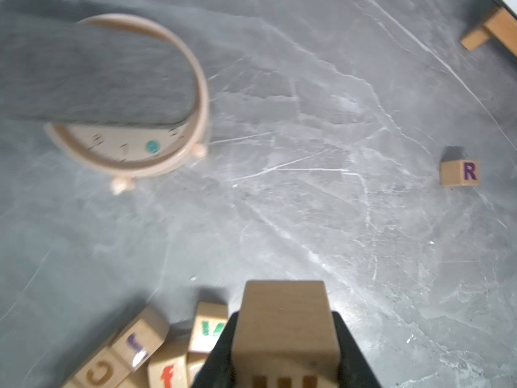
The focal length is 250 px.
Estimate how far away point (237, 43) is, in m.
0.262
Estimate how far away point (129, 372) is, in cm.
20.1
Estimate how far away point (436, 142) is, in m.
0.326
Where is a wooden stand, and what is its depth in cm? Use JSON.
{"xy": [500, 26], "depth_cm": 29.8}
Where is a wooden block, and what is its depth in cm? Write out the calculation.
Position in the image: (290, 348)
Edges: (233, 342), (338, 342)
Size in the image = 338 − 233 = 105 px
Real size ≈ 3.0 cm
Depth = focal length × real size / size in the image = 250 × 3.0 / 105 = 7.1 cm
